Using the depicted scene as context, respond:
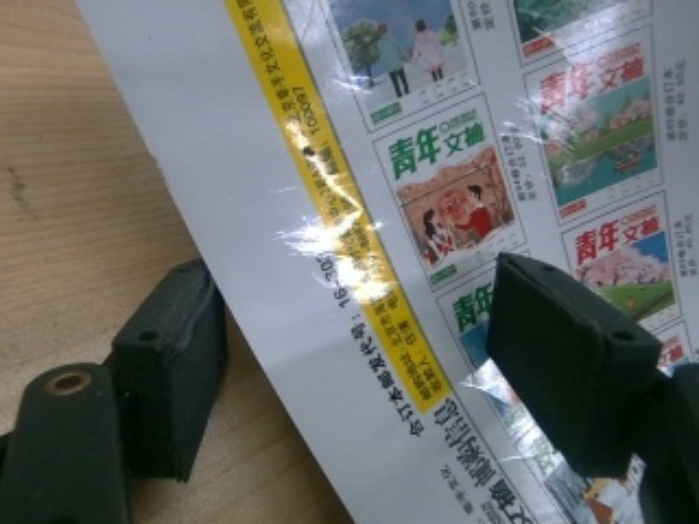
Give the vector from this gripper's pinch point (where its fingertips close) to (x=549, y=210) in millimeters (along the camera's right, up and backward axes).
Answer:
(49, 20, -6)

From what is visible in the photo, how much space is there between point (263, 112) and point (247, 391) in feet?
0.200

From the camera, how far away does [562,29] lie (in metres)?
0.112

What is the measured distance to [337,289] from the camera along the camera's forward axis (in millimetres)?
100

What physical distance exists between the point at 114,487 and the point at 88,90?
0.120 metres

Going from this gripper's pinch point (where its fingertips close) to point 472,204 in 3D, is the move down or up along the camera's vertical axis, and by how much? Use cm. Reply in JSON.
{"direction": "up", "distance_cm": 2.1}

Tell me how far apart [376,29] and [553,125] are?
0.049 meters

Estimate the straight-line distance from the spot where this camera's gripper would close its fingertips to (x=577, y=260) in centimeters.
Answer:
5.6

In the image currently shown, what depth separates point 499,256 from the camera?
0.318 feet

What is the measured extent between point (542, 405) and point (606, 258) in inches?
2.35

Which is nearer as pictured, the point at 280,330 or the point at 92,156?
the point at 280,330

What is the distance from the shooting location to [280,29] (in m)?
0.092

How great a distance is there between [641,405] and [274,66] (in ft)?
0.278

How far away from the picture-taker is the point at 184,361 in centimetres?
6.7

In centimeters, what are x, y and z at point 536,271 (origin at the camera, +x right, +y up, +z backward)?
(3.3, -0.2, -8.8)

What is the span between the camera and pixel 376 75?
101 millimetres

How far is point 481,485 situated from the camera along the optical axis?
0.357 feet

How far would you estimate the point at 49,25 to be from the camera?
5.20 inches

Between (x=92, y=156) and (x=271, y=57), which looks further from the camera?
(x=92, y=156)

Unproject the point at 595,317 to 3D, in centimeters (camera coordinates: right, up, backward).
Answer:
(3.6, -0.8, -7.4)

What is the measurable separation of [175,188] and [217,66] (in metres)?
0.025

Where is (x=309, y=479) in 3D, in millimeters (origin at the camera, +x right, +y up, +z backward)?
(-9, -47, -103)

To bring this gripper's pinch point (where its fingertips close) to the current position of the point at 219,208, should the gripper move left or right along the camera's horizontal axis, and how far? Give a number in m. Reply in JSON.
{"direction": "left", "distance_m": 0.025}

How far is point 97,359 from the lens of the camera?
9.4 cm
